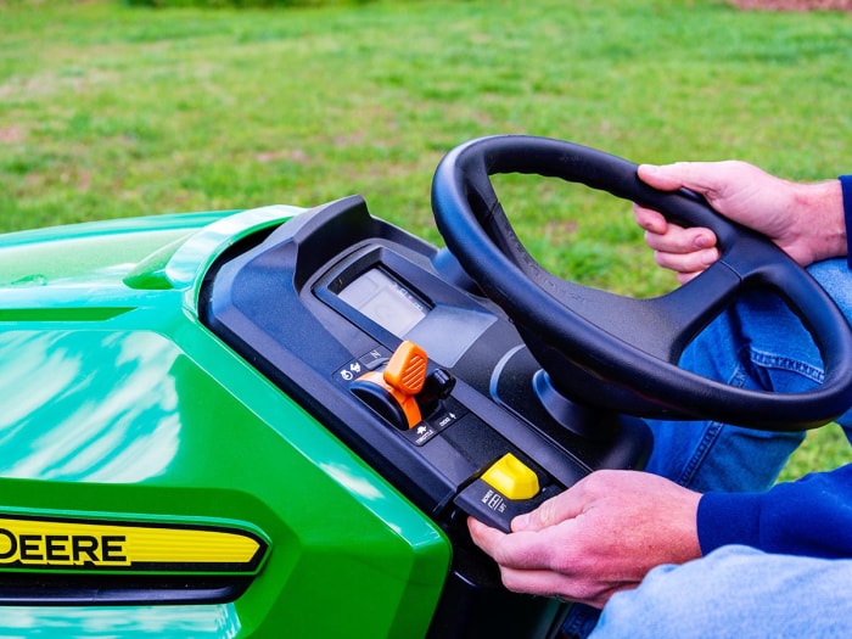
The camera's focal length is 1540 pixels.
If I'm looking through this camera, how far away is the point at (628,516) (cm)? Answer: Depth: 107.4 centimetres.
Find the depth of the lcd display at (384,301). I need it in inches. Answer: The depth is 49.2 inches.
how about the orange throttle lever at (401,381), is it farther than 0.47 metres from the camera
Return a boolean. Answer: True
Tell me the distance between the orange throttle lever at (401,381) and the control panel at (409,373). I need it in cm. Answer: Looks like 1.1 centimetres.
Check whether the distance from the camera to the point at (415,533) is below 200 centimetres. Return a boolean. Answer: True
